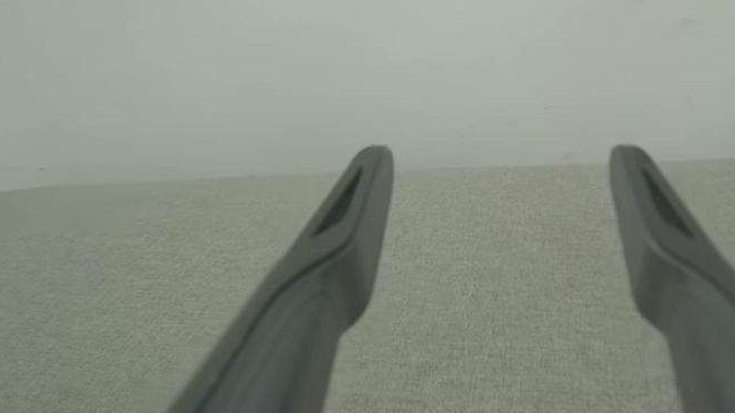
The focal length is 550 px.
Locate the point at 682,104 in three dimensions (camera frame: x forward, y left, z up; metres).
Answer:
(0.554, -0.354, 0.112)

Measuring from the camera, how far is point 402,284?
13.55 inches

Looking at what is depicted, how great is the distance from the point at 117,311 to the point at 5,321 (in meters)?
0.078

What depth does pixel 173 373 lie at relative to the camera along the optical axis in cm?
33.1

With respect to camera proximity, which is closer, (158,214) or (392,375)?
(392,375)

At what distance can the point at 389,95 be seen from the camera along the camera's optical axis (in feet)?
2.211

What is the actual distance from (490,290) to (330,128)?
450mm

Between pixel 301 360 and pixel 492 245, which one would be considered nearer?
pixel 301 360

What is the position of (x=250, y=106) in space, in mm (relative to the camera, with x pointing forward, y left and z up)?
(748, 148, 132)

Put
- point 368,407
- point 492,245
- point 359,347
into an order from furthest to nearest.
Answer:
point 492,245 → point 359,347 → point 368,407

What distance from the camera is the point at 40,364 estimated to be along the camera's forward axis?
0.366 metres

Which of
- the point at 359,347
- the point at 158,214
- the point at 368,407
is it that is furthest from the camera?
the point at 158,214

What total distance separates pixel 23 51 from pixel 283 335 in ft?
2.961

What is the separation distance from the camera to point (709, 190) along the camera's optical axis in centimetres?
35.8

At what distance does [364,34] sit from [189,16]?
22.3 centimetres

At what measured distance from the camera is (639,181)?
8.6cm

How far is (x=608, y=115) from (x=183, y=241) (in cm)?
45.1

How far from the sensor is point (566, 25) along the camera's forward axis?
556 millimetres

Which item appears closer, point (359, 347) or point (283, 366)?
point (283, 366)

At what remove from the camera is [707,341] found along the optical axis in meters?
0.064

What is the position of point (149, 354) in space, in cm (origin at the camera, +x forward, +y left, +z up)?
(34.8, 11.7, -8.0)

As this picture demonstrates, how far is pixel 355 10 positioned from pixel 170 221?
0.307m

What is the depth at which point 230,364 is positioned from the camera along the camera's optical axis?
7.3 cm
